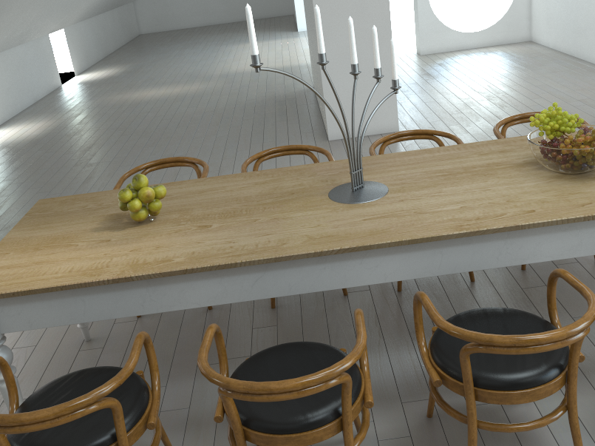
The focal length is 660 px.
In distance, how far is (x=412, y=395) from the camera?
281 centimetres

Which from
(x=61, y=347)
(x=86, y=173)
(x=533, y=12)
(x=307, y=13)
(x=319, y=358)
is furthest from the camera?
(x=533, y=12)

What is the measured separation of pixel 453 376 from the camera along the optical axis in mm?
2172

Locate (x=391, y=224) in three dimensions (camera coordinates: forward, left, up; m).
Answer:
(2.51, -0.36, -0.01)

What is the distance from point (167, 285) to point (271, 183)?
86 centimetres

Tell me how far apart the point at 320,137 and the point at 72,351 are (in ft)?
12.2

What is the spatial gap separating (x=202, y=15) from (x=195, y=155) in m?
13.0

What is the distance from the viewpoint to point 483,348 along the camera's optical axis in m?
1.92

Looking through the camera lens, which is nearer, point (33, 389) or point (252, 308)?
point (33, 389)

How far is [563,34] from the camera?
8.85 meters

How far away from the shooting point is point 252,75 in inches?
404

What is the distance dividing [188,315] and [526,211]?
1.99 m

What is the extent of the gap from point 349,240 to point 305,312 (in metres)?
1.20

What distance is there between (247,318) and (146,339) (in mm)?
1322

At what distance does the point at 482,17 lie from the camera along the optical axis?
43.2ft

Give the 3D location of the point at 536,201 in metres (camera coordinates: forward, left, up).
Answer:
(2.53, -0.93, 0.08)

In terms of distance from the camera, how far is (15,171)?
6865mm

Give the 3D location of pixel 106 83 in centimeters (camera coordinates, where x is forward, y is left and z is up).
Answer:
(1128, 329, 240)

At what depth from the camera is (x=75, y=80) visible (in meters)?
12.0

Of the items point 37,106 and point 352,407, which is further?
point 37,106

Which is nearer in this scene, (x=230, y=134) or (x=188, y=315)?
(x=188, y=315)

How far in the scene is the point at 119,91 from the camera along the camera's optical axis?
10455 mm

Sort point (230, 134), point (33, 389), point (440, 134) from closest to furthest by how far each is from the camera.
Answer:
point (33, 389), point (440, 134), point (230, 134)
